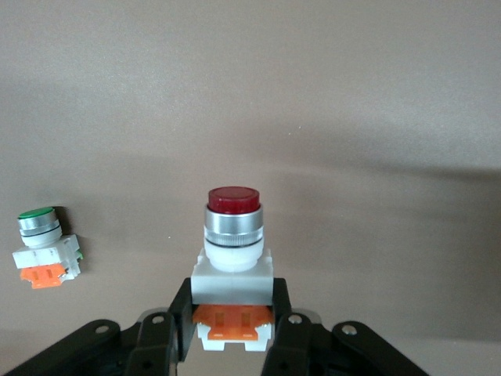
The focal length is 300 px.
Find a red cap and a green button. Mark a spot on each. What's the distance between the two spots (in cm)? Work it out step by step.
Red cap: at (227, 200), depth ≈ 13.2 cm
Green button: at (44, 211), depth ≈ 25.0 cm
Gap in the image plane ≈ 16.3 cm
Depth gap = 25.0 - 13.2 = 11.8 cm
Distance = √(gap in the image plane² + depth gap²) = √(16.3² + 11.8²) = 20.1 cm
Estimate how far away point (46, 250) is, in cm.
24.1
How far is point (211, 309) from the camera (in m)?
0.139
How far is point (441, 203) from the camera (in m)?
0.267
